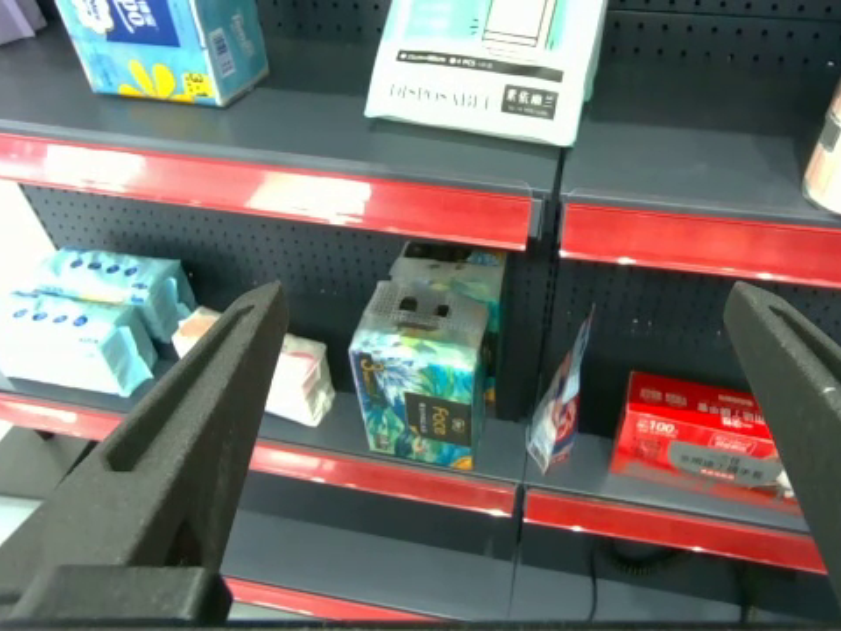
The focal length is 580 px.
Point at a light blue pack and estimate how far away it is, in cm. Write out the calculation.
Pixel: (69, 342)
Opposite edges: (61, 384), (75, 301)
Size in the image = √((75 - 61)² + (384 - 301)²) = 84 px
Real size ≈ 11.4 cm
Distance = focal length · real size / size in the image = 580 · 11.4 / 84 = 78.7 cm
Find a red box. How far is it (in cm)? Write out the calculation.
Pixel: (696, 435)
Opposite edges: (702, 480), (720, 390)
Size in the image = √((720 - 702)² + (480 - 390)²) = 92 px
Real size ≈ 11.0 cm
Distance = focal length · real size / size in the image = 580 · 11.0 / 92 = 69.3 cm
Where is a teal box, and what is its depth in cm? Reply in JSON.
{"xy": [165, 49], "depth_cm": 48.9}
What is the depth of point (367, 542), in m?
1.007
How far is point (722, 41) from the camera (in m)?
0.583
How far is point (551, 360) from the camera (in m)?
0.847
